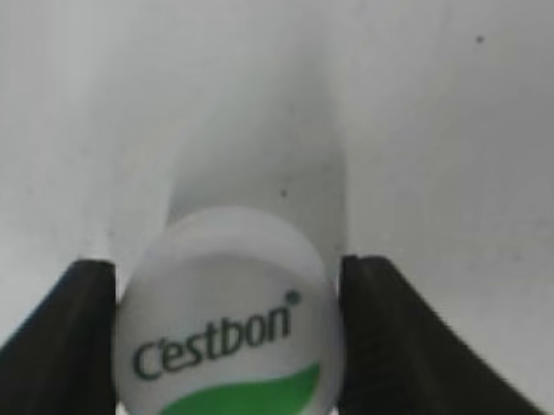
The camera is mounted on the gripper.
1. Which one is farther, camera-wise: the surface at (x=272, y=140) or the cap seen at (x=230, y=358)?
The surface at (x=272, y=140)
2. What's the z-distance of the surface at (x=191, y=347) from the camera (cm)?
11.6 centimeters
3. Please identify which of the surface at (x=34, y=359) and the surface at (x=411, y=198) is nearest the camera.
The surface at (x=34, y=359)
